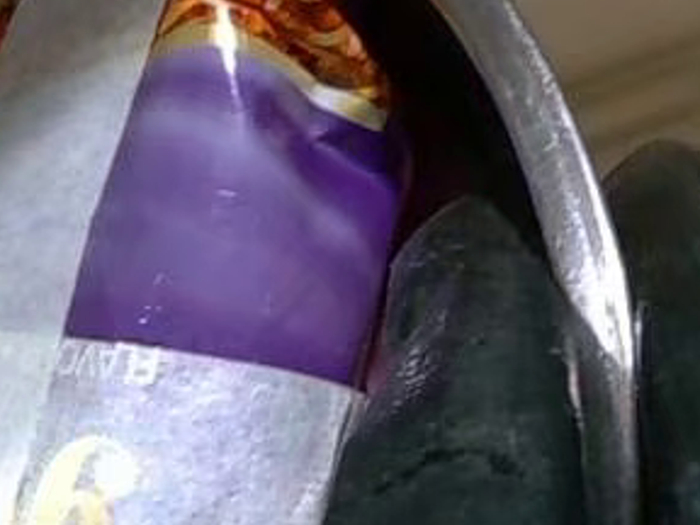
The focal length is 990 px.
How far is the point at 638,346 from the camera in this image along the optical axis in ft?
0.222

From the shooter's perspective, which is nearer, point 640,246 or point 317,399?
point 640,246

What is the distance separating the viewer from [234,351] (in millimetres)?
97

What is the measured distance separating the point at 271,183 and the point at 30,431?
32 mm

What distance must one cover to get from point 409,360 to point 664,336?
1.9 centimetres

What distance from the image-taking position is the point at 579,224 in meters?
0.074

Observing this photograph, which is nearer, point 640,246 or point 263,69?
point 640,246

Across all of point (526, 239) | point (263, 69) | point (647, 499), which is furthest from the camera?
point (263, 69)

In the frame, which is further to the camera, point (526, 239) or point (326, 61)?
point (326, 61)

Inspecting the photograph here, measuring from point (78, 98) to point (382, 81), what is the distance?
3.3cm

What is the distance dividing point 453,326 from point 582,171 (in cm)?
1.7

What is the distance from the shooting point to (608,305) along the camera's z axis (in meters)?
0.070

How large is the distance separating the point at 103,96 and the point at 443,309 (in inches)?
2.03

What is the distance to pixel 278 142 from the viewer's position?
10.4cm

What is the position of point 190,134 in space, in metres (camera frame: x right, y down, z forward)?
(-0.016, -0.013, 0.103)

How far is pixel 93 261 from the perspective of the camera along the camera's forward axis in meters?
0.101

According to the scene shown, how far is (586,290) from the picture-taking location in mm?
71

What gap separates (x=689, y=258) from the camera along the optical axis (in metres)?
0.069

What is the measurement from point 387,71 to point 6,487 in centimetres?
5.7

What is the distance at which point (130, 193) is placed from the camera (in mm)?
102

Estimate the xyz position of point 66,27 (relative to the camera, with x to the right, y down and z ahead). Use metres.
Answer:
(-0.032, -0.027, 0.117)

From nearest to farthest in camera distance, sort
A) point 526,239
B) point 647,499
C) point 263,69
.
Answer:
1. point 647,499
2. point 526,239
3. point 263,69

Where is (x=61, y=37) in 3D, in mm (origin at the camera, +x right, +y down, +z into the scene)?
(-33, -26, 116)
